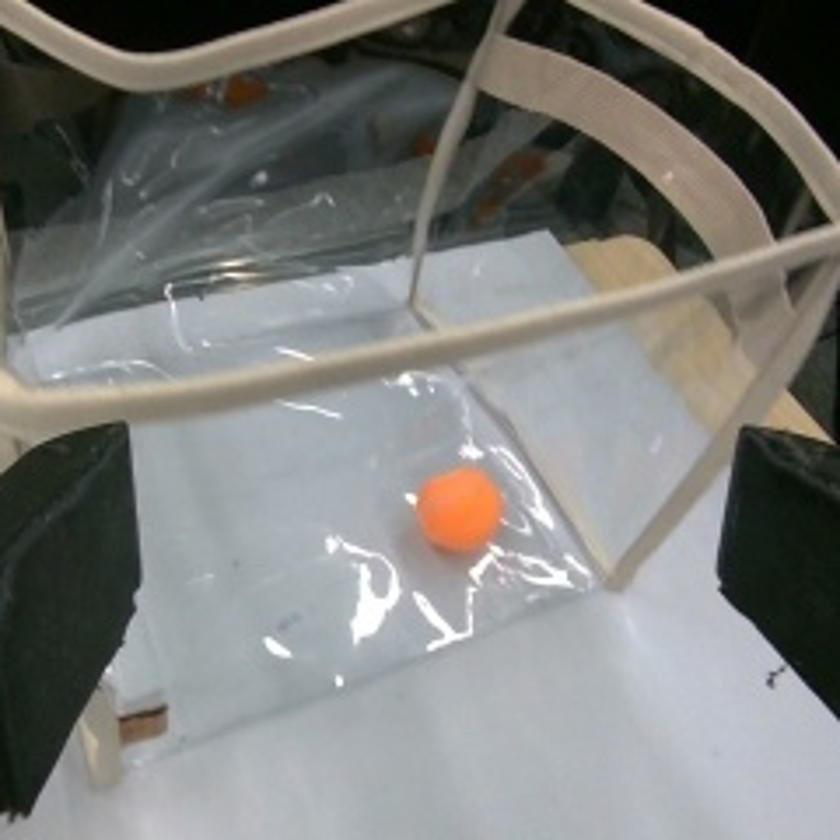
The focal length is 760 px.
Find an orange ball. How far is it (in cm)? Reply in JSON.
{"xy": [456, 509], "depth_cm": 36.7}
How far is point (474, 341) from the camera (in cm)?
16.1
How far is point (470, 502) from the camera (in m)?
0.368
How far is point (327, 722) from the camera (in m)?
0.314
